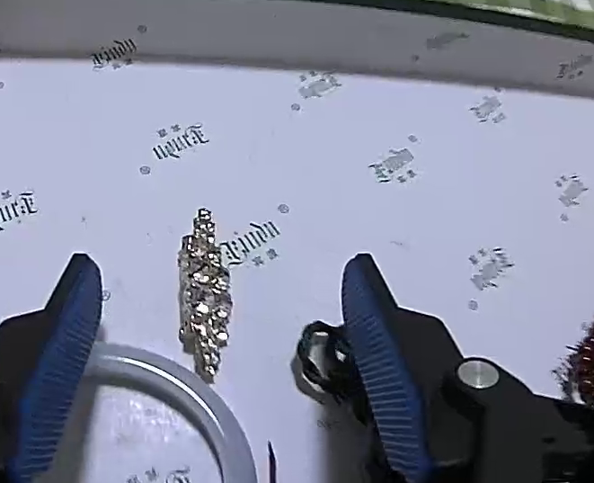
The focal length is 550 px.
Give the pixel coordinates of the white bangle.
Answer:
[237,450]

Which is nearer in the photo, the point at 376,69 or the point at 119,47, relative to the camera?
the point at 119,47

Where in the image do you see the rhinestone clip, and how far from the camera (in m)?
(205, 292), 0.146 m

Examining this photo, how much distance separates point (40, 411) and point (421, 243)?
0.124 metres

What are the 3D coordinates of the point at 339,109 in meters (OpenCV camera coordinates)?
(0.015, -0.047, 0.193)

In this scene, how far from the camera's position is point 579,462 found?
0.072 m

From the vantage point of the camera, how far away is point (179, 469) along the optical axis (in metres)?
0.121

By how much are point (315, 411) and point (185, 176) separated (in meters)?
0.079

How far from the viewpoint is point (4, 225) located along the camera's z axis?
0.142 meters

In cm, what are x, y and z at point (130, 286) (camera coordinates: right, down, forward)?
(-4.4, 1.3, 14.3)

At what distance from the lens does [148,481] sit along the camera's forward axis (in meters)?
0.118

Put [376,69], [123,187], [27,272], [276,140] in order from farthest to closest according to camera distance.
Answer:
[376,69], [276,140], [123,187], [27,272]

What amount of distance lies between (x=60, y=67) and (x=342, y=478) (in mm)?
160

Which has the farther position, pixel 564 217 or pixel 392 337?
pixel 564 217

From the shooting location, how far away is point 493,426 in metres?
0.073

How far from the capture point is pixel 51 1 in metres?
0.162

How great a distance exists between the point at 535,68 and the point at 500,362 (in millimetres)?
132

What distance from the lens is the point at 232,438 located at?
0.401 ft

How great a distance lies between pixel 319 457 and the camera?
13.0 cm
